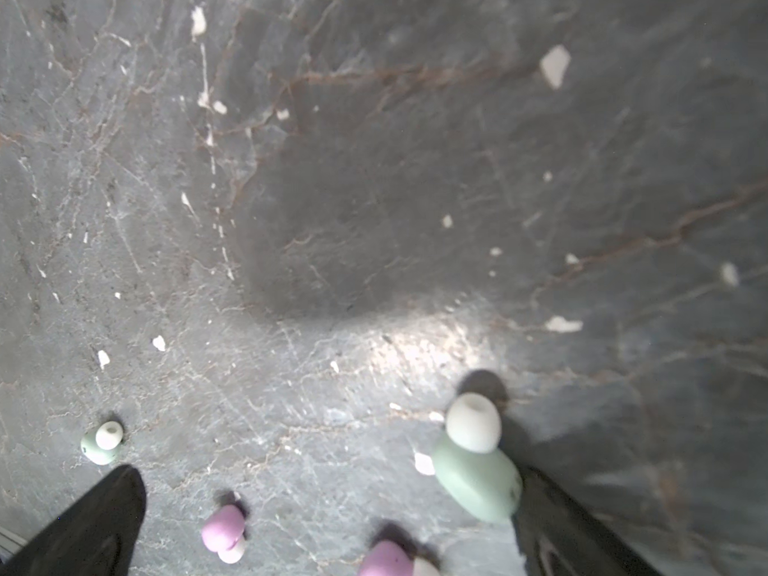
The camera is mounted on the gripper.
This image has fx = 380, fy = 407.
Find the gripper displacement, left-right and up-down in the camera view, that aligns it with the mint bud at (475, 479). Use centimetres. 3.4 centimeters right and 0.8 centimeters up in the gripper's frame.
